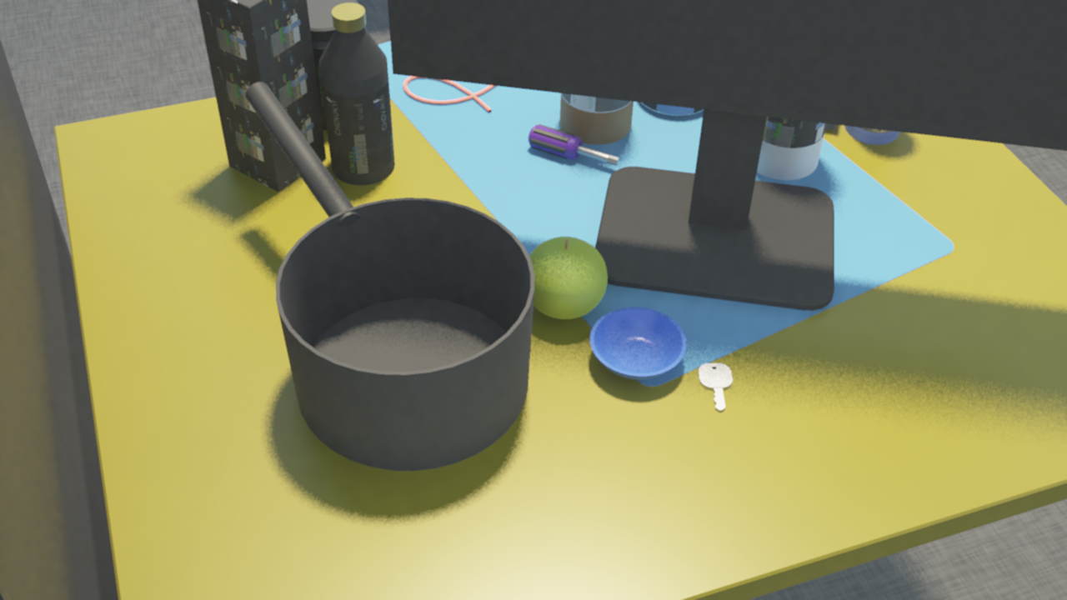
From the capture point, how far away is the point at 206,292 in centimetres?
111.3

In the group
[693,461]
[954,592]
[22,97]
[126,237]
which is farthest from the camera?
[22,97]

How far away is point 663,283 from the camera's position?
1.116 meters

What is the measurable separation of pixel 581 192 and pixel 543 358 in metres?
0.227

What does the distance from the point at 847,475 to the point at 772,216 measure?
30.3 centimetres

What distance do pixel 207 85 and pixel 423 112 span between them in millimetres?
1445

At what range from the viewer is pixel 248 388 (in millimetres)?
1031

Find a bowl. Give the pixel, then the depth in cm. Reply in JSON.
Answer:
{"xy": [638, 342], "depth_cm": 107.0}

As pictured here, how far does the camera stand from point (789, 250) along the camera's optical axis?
115.1 cm

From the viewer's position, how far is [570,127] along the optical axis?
1278 millimetres

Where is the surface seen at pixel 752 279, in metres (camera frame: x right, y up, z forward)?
(0.198, 0.018, 1.122)

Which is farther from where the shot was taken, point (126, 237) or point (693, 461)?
point (126, 237)

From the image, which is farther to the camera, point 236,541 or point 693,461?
point 693,461

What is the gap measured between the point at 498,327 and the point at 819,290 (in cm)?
29.2

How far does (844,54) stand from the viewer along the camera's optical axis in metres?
1.014

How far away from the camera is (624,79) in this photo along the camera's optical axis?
1.066m

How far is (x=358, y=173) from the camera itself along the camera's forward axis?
47.82 inches

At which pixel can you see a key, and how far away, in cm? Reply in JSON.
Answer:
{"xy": [716, 381], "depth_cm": 104.2}

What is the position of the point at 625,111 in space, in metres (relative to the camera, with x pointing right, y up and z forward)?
(0.094, 0.192, 1.264)
